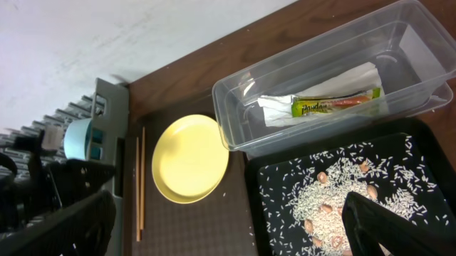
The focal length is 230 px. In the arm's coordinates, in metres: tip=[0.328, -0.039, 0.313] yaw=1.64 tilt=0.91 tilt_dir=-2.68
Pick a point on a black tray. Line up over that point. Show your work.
Black tray: pixel (409, 126)
Spot straight below the gripper: (315, 219)
Gap right in the image ≈ 0.149 m
Gap up in the image ≈ 0.128 m
Image right, in the arm's axes = (cos(yaw), sin(yaw)) = (cos(1.64), sin(1.64)) = (-0.069, 0.998)
Image up, in the arm's axes = (-sin(yaw), cos(yaw)) = (-0.998, -0.069)
Move = gap right × image right + gap up × image up = 0.149 × (-0.069, 0.998) + 0.128 × (-0.998, -0.069) = (-0.138, 0.140) m
Target = tip + move = (0.328, -0.039) + (-0.138, 0.140) = (0.190, 0.101) m
Distance to move = √((-0.138)² + 0.140²) = 0.197 m
Lined up already (within 0.02 m)? 0.197 ≥ 0.02, so no
